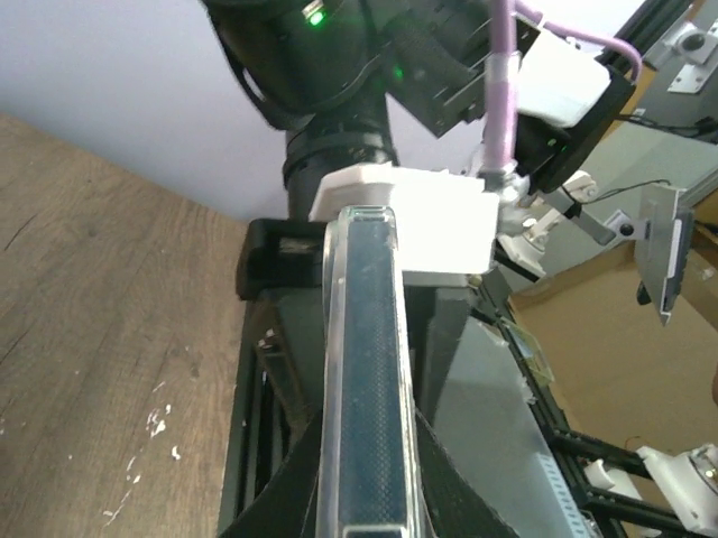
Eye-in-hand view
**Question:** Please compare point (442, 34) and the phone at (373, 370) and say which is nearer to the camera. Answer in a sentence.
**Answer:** Between point (442, 34) and the phone at (373, 370), the one closer to the camera is the phone at (373, 370).

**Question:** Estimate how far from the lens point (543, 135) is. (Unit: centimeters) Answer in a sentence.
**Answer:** The range from the camera to point (543, 135) is 42.7 cm.

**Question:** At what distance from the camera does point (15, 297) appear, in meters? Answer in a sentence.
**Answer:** In this image, the depth of point (15, 297) is roughly 0.397 m.

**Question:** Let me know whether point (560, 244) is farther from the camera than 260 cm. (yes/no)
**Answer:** yes

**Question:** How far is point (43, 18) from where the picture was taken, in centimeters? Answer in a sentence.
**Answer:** From where the picture was taken, point (43, 18) is about 55.7 cm away.

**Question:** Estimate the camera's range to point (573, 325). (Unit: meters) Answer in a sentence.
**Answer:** Relative to the camera, point (573, 325) sits at a depth of 3.339 m.

